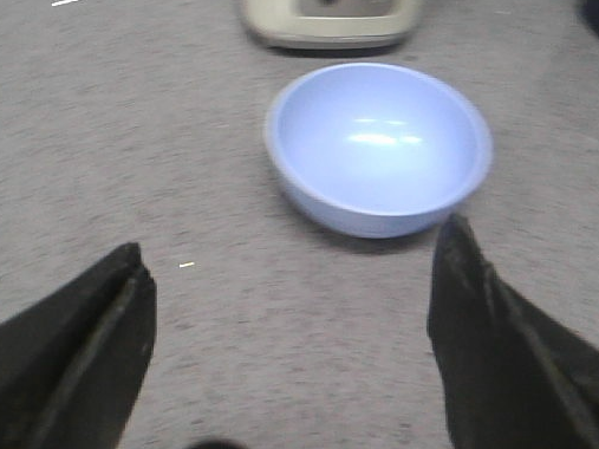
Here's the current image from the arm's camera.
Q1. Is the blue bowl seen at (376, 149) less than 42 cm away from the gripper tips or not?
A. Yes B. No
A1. A. Yes

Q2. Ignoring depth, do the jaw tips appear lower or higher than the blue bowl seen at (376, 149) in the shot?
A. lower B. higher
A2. A. lower

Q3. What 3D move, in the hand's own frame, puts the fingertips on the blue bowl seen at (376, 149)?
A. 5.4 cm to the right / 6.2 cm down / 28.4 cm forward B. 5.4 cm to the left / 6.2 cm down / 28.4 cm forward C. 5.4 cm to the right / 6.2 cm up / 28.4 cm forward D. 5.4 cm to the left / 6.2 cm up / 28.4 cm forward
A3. A. 5.4 cm to the right / 6.2 cm down / 28.4 cm forward

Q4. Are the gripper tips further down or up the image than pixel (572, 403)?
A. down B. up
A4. B. up

